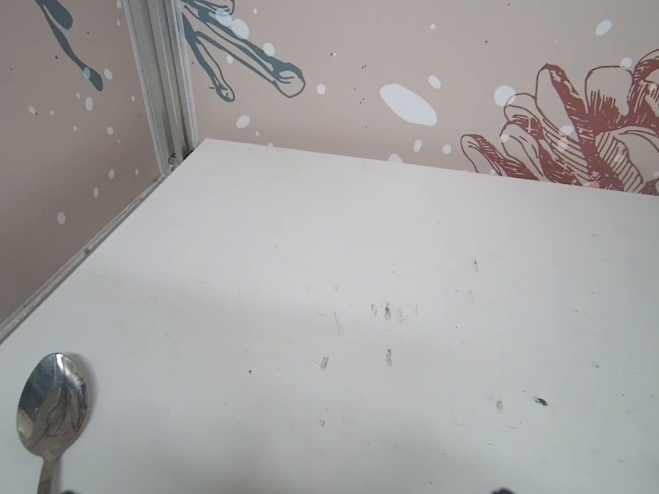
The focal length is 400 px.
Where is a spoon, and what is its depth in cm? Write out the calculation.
Pixel: (52, 404)
Opposite edges: (16, 420), (72, 443)
Size in the image = √((72 - 16)² + (443 - 420)²) = 61 px
True size ≈ 3.0 cm
Distance = focal length × true size / size in the image = 400 × 3.0 / 61 = 19.7 cm
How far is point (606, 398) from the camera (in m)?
0.225
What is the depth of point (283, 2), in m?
0.409
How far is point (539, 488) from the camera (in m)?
0.191
